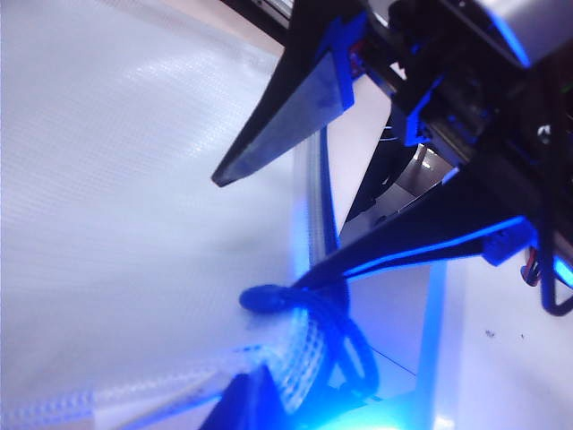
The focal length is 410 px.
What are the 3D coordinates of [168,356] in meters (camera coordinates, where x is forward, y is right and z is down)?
(0.209, -0.064, 0.072)

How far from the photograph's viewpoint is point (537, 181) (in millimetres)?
116

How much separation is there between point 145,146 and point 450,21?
0.199 metres

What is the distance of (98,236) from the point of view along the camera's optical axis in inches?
9.01

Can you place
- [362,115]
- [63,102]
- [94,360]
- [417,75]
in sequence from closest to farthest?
1. [417,75]
2. [94,360]
3. [63,102]
4. [362,115]

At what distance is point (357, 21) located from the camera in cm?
15.0

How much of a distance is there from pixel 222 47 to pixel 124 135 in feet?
0.403

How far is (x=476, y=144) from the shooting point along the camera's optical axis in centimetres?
14.0

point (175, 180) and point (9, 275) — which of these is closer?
point (9, 275)

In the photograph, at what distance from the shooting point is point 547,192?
11.4 centimetres

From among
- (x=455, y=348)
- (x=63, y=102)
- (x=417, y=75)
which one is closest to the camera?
(x=417, y=75)

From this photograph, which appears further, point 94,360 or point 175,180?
point 175,180

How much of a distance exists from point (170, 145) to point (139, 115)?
30 mm

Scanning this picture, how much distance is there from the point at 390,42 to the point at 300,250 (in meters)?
0.143

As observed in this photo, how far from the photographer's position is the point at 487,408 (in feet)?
0.948

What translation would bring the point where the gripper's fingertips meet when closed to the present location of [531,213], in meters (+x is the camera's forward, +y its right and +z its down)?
(0.022, 0.077, -0.039)

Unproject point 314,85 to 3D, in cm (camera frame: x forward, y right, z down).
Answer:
(16.1, 0.8, -5.2)

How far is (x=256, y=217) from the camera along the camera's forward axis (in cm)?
26.9

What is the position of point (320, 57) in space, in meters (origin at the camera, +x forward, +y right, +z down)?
(0.153, 0.010, -0.060)

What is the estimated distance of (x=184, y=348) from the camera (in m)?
0.214

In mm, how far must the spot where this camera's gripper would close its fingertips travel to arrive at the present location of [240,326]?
131

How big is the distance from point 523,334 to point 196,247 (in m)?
0.272

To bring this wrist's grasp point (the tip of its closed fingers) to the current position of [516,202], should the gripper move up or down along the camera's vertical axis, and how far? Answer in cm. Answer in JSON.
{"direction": "up", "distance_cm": 4.2}

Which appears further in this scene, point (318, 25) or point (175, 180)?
point (175, 180)

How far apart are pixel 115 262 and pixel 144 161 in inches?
2.74

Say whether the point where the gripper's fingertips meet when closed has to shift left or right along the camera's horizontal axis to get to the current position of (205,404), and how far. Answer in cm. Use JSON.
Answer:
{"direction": "left", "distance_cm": 3.6}

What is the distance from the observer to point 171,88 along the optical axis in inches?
11.66
